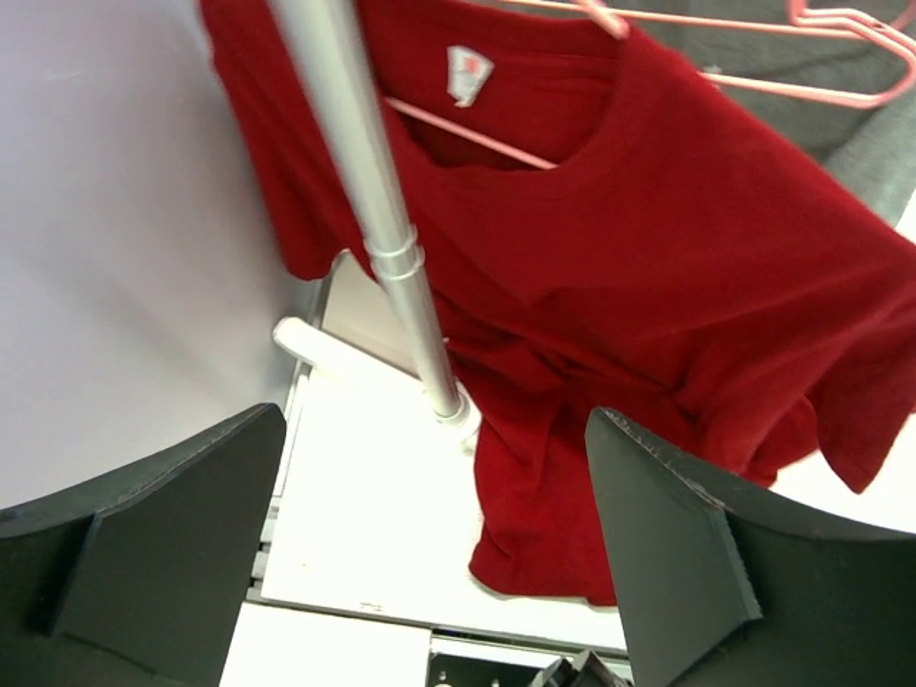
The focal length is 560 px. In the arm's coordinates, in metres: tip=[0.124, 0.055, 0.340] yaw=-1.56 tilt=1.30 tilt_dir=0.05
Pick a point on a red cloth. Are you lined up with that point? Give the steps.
Red cloth: at (684, 279)
Going straight down, the gripper lands at: (495, 538)
Error right in the picture ≈ 0.116 m
Error up in the picture ≈ 0.116 m
Picture right, in the arm's axes = (cos(yaw), sin(yaw)) = (cos(-1.56), sin(-1.56)) = (0.011, -1.000)
Picture up, in the arm's axes = (-sin(yaw), cos(yaw)) = (1.000, 0.011)
Move = error right · picture right + error up · picture up = 0.116 · (0.011, -1.000) + 0.116 · (1.000, 0.011) = (0.117, -0.115) m
Target = tip + move = (0.124, 0.055) + (0.117, -0.115) = (0.241, -0.060) m
Distance to move = √(0.117² + (-0.115)²) = 0.164 m
Lined up (within 0.02 m)? 0.164 ≥ 0.02, so no
